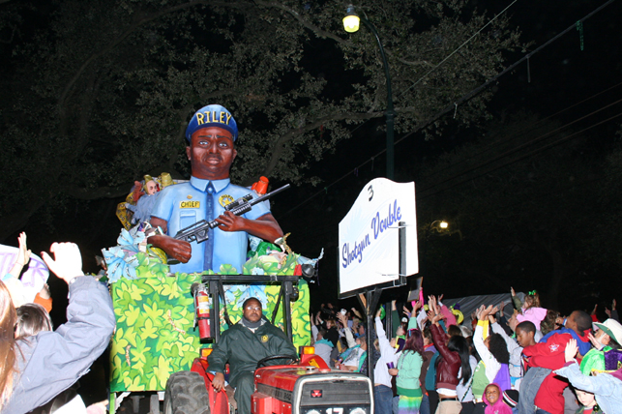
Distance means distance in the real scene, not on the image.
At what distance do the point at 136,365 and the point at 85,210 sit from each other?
15699mm

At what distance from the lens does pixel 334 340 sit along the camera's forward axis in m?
12.5

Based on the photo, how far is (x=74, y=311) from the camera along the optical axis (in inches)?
89.6

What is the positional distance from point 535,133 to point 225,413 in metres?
25.8

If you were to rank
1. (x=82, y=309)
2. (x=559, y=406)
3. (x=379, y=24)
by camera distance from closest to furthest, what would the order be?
(x=82, y=309)
(x=559, y=406)
(x=379, y=24)

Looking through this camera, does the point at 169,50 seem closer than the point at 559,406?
No

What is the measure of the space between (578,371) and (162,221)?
202 inches

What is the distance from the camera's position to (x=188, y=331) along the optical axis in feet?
20.4

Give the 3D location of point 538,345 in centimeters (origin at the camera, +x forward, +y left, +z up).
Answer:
(580, -231, -141)

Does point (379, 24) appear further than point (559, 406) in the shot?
Yes

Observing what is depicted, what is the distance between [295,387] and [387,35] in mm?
10273

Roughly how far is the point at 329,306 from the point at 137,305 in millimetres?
8186

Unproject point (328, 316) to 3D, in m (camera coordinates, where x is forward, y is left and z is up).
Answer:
(14.17, -0.43, -2.74)

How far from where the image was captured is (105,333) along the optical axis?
2295 mm

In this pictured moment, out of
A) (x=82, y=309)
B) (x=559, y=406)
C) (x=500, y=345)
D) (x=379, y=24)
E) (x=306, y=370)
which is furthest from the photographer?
(x=379, y=24)

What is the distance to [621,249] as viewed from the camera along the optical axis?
19.9m

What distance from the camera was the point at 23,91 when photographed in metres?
15.2

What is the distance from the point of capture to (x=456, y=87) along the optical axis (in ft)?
42.2

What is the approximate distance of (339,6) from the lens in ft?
41.0

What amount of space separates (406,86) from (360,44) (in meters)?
1.70

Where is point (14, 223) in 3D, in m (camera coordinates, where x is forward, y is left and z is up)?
(13.91, 7.24, -0.42)

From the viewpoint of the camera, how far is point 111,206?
66.6 ft
